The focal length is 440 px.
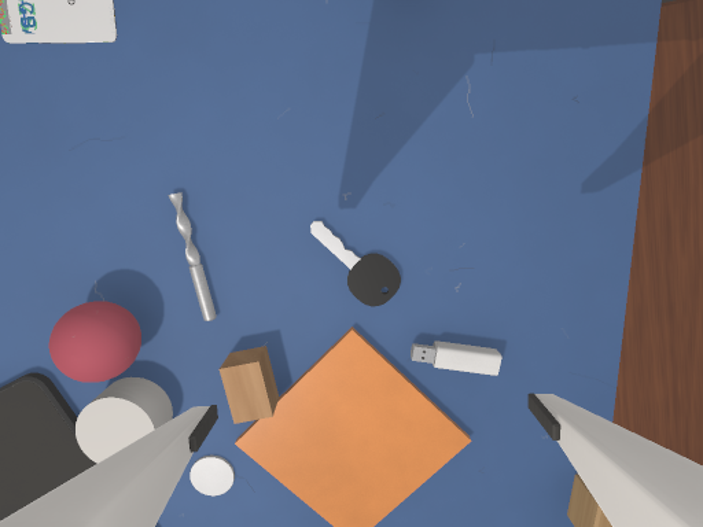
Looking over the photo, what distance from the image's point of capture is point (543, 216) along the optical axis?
0.751 feet

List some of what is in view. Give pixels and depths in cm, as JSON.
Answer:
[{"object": "cap", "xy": [121, 416], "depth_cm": 22.4}, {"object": "tile", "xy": [353, 435], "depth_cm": 24.7}, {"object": "plug", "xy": [459, 357], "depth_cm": 23.2}, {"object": "ball", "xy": [95, 342], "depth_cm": 20.2}, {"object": "key", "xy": [361, 269], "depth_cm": 23.0}, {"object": "coin", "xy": [212, 475], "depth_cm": 25.5}]

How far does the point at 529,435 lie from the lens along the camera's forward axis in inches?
9.99

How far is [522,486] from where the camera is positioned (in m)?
0.260

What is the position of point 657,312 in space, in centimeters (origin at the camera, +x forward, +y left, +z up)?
(24.0, -16.6, -2.7)

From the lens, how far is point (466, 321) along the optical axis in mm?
240

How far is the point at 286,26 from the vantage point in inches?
8.28

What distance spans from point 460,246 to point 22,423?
0.256 metres

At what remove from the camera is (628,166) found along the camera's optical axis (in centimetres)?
22.4

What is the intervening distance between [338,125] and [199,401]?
0.169 meters

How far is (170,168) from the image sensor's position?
223 mm

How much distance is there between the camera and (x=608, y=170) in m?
0.225

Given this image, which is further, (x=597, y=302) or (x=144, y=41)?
(x=597, y=302)

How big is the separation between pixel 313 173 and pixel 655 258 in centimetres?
18.6

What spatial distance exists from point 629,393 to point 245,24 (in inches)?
11.12

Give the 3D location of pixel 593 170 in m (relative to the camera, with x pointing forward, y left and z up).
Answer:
(0.225, -0.123, 0.047)

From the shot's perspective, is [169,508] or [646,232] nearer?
[646,232]
